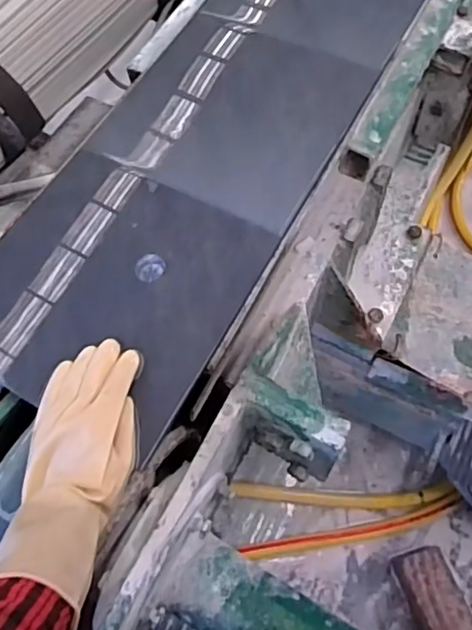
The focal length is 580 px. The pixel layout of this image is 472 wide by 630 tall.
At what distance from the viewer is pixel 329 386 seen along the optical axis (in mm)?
1227

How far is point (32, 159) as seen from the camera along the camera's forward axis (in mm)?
1093

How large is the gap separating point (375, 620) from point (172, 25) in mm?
1160

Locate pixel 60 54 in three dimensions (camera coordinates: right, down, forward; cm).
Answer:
(-31.6, -46.8, 98.2)

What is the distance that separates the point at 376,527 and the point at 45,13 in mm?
1199

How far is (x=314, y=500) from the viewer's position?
4.269 ft

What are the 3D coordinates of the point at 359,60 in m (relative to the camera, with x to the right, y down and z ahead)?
(0.174, -0.358, 0.781)

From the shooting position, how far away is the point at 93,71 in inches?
41.52

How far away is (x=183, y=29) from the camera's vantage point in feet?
2.79

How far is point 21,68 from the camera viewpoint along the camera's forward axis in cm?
94.6

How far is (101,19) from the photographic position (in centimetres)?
99.7

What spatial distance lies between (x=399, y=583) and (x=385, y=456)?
0.786 feet

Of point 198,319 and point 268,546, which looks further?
point 268,546

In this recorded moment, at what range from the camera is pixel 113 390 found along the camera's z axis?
600 millimetres

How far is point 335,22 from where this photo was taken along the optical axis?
827mm

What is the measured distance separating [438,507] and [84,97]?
1.20m

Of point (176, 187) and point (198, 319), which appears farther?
point (176, 187)

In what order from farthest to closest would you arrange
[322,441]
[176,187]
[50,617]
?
[176,187] → [322,441] → [50,617]

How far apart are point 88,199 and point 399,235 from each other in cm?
61.6

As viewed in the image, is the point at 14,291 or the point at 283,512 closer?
the point at 14,291

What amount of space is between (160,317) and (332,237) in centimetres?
33.6

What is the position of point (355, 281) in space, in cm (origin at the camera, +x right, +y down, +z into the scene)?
(21.5, -6.4, 105.0)

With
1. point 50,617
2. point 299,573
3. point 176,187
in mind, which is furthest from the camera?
point 299,573
